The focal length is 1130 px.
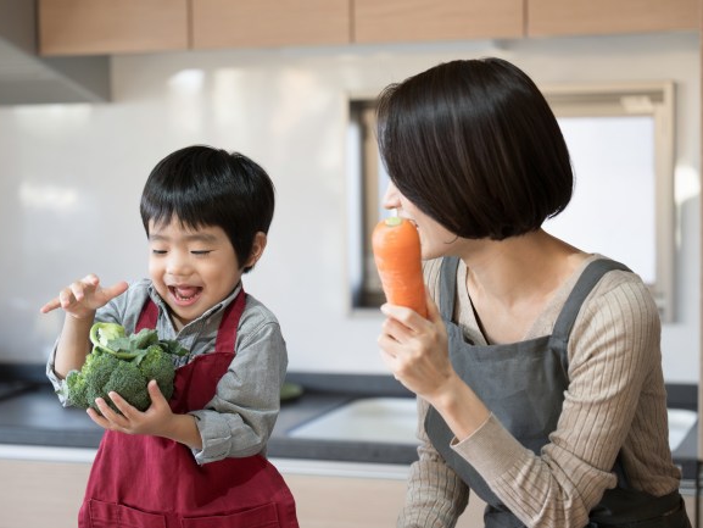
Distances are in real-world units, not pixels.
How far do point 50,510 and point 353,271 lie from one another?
1.01 meters

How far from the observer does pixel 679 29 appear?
8.30ft

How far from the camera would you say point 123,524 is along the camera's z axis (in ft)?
4.95

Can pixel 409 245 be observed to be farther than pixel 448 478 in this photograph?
No

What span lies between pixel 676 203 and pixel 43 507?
67.7 inches

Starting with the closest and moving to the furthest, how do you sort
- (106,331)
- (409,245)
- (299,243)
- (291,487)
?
(409,245), (106,331), (291,487), (299,243)

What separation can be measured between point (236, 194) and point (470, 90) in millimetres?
393

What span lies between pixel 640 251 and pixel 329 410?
896 mm

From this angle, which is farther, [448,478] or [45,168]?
[45,168]

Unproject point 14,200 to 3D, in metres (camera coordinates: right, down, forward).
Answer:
(-0.99, -0.19, 3.35)

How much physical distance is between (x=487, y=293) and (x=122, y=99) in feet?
6.54

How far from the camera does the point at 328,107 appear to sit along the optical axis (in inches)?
122

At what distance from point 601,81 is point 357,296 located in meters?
0.88

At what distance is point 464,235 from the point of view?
4.35ft

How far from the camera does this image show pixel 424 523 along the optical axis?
1449mm

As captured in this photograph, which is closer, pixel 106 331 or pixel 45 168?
pixel 106 331

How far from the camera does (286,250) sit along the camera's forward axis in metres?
3.15

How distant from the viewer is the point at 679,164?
2.85 meters

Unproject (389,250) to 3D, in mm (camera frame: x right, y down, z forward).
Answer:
(40, -14, 1201)

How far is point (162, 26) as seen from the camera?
9.21 ft

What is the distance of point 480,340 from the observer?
1.47 m

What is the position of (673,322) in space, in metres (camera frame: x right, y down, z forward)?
(0.82, 0.15, 2.88)

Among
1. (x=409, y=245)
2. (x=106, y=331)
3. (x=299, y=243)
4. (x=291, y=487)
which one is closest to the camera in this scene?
(x=409, y=245)
